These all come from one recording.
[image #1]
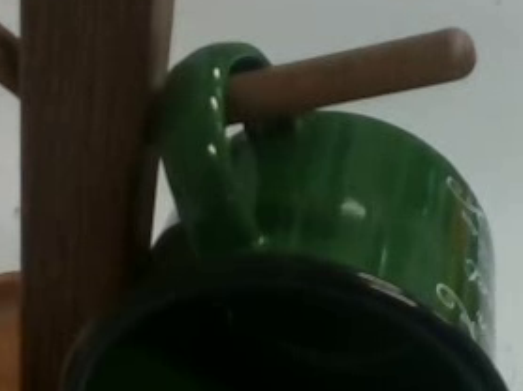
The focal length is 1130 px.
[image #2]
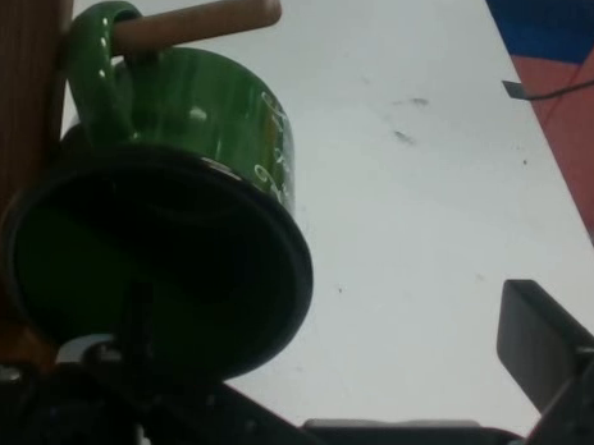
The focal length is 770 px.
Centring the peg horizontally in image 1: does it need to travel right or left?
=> left
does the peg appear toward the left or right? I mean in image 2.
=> left
